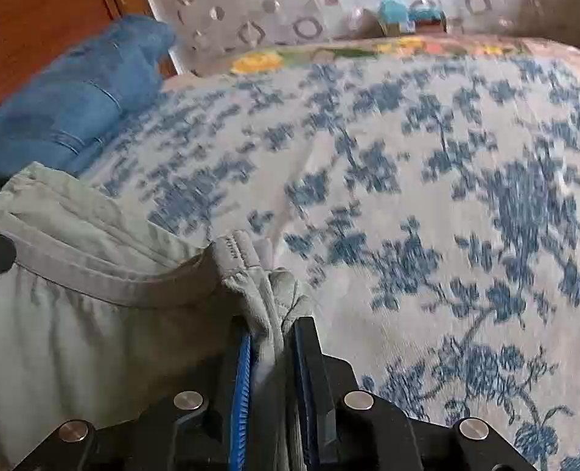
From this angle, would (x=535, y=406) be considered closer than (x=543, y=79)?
Yes

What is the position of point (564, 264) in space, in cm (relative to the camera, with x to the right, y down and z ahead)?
(13.6, 1.3, 15.3)

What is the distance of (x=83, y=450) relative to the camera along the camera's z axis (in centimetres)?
5.8

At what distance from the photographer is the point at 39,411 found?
0.424 ft

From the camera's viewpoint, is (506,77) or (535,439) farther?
(506,77)

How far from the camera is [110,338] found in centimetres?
15.7

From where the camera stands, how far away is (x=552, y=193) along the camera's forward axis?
0.622 ft

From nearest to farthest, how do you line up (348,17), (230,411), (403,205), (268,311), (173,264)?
(230,411), (268,311), (173,264), (403,205), (348,17)

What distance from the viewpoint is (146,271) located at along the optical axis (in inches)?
6.92

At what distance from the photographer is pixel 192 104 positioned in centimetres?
40.7

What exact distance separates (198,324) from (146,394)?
0.125 feet

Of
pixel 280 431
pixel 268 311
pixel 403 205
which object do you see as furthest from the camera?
pixel 403 205

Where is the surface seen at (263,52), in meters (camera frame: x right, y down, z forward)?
(-0.088, -0.667, 1.277)

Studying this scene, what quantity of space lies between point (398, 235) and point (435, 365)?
0.249 feet

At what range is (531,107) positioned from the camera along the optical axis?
0.866 feet

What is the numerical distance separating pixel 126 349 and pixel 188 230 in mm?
104

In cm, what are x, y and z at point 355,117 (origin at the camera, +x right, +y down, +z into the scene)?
(5.5, -9.7, 30.1)

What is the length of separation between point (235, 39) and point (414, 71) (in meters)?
1.890

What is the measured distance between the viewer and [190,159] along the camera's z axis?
0.315m

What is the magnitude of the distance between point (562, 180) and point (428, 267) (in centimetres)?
12.0

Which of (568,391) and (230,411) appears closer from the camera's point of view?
(230,411)

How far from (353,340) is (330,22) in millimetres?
1957

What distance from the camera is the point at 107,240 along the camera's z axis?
0.184m
